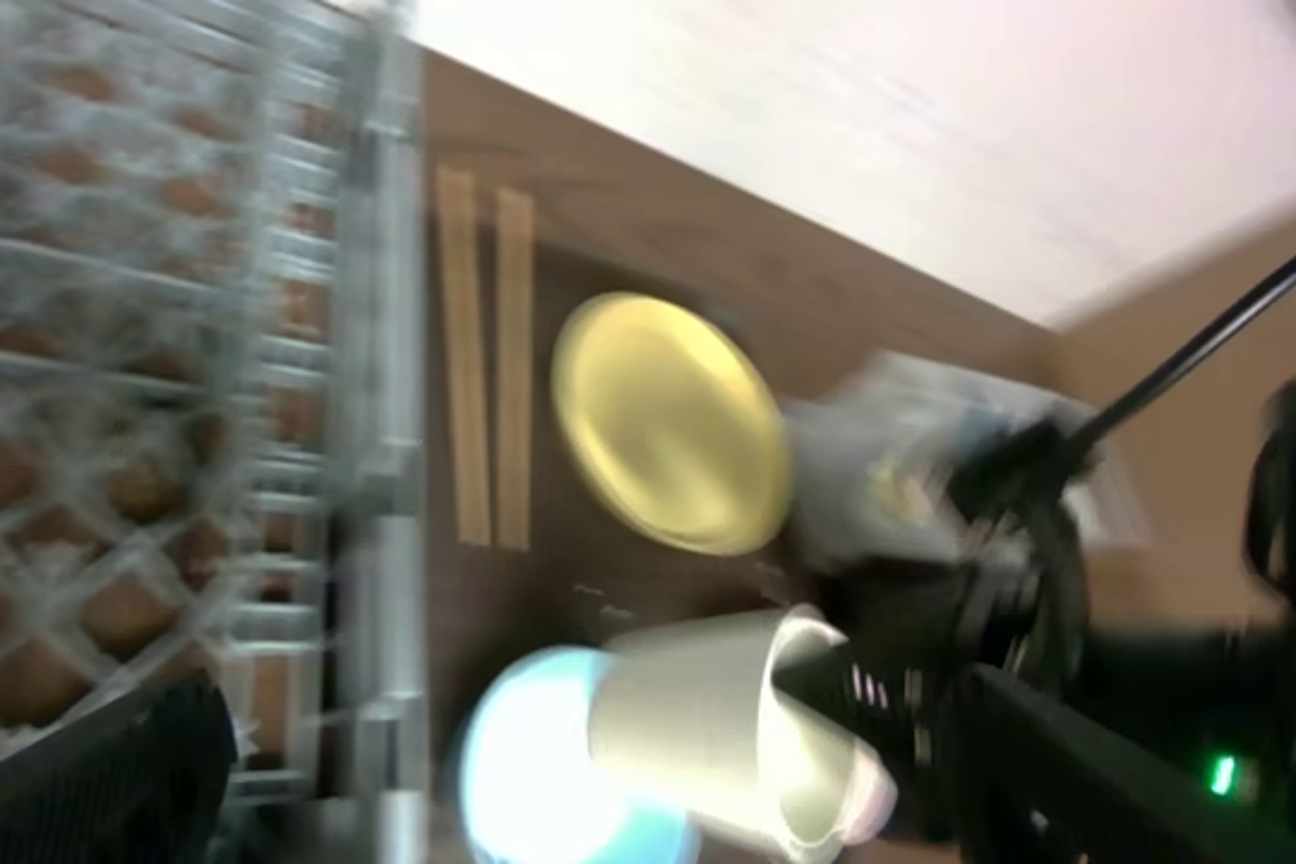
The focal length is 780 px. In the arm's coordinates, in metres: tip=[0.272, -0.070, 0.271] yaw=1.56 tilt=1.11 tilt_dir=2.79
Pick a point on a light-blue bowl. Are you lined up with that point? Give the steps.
Light-blue bowl: pixel (546, 812)
Spot straight below the gripper: (157, 831)
Gap right in the picture ~ 0.169 m
Gap up in the picture ~ 0.017 m
Picture right, in the arm's axes = (cos(yaw), sin(yaw)) = (cos(1.56), sin(1.56)) = (0.011, 1.000)
Picture up, in the arm's axes = (-sin(yaw), cos(yaw)) = (-1.000, 0.011)
Move = gap right * picture right + gap up * picture up = 0.169 * (0.011, 1.000) + 0.017 * (-1.000, 0.011) = (-0.015, 0.169) m
Target = tip + move = (0.272, -0.070) + (-0.015, 0.169) = (0.257, 0.099) m
Length of the move = sqrt((-0.015)**2 + 0.169**2) = 0.170 m
Lined up (within 0.02 m)? 0.170 >= 0.02, so no
